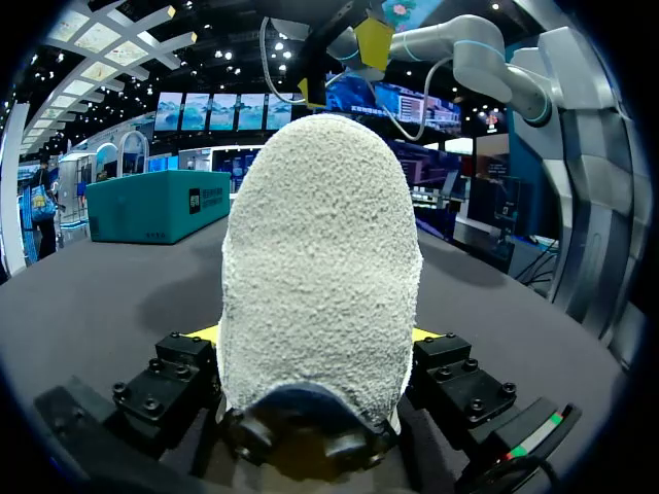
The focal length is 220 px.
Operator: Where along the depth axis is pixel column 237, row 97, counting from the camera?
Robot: 157.0 in
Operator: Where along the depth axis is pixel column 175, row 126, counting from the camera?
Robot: 147.3 in
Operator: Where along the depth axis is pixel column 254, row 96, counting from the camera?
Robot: 161.2 in
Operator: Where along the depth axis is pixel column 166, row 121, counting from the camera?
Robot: 142.0 in
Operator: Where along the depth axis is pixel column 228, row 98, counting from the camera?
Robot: 154.6 in
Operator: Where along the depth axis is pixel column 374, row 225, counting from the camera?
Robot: 2.4 in
